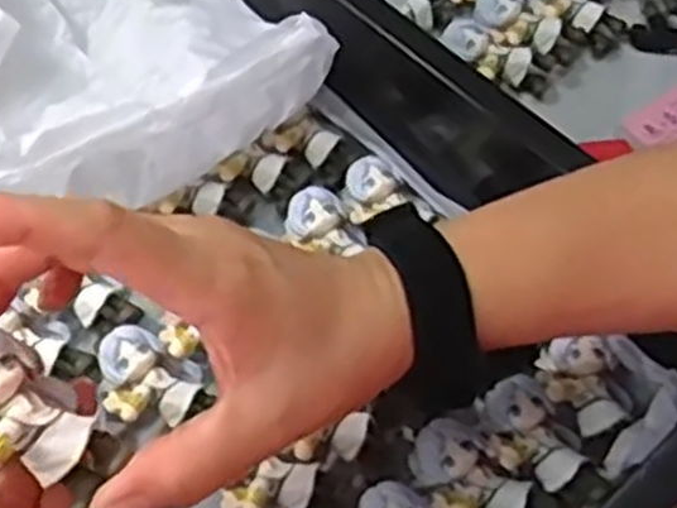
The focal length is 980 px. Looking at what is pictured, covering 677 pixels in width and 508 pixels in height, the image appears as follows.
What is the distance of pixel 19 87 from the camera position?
48.8cm

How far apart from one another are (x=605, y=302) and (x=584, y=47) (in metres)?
0.258

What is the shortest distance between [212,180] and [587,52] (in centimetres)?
22.4

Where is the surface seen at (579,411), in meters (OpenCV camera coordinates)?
(0.104, 0.067, 0.430)

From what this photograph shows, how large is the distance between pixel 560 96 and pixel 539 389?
0.190 m

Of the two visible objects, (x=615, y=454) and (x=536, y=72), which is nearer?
(x=615, y=454)

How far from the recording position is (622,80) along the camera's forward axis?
54.5 cm

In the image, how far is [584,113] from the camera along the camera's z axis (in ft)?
1.771

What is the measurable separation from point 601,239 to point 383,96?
203 millimetres

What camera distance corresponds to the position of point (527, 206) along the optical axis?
1.115 ft

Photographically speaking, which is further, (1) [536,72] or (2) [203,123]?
(1) [536,72]

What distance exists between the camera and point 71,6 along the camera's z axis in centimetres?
49.9

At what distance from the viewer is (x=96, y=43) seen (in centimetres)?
49.6

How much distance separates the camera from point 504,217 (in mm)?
338

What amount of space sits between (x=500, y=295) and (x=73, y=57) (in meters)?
0.272

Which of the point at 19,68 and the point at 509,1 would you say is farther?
the point at 509,1

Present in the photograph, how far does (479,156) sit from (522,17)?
0.105 metres

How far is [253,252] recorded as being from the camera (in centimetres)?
29.3

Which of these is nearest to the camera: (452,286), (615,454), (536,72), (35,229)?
(35,229)

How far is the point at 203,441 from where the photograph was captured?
0.927 feet

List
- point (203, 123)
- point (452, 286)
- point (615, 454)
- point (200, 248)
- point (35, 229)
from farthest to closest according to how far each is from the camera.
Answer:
1. point (203, 123)
2. point (615, 454)
3. point (452, 286)
4. point (200, 248)
5. point (35, 229)

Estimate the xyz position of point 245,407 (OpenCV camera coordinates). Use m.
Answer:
(-0.027, 0.044, 0.285)

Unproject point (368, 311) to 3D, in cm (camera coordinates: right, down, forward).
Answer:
(0.9, 1.8, 31.3)
